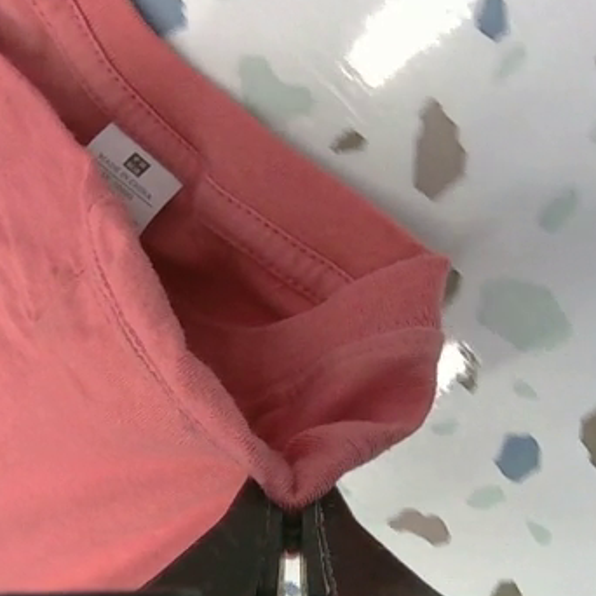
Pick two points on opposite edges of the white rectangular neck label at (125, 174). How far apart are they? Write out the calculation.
Physical size: about 2.7 cm
Edge pixels: (92, 141), (160, 208)
Size in the image = sqrt((160 - 92)^2 + (208 - 141)^2) = 95 px
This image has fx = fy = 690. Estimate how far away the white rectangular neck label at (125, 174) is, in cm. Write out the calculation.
Distance from the camera = focal length * physical size / size in the image = 690 * 2.7 / 95 = 19.6 cm
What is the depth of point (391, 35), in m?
0.16
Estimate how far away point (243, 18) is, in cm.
16.6
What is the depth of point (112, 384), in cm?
20.7
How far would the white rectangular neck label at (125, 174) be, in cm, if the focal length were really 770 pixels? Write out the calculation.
Distance from the camera = focal length * physical size / size in the image = 770 * 2.7 / 95 = 21.9 cm
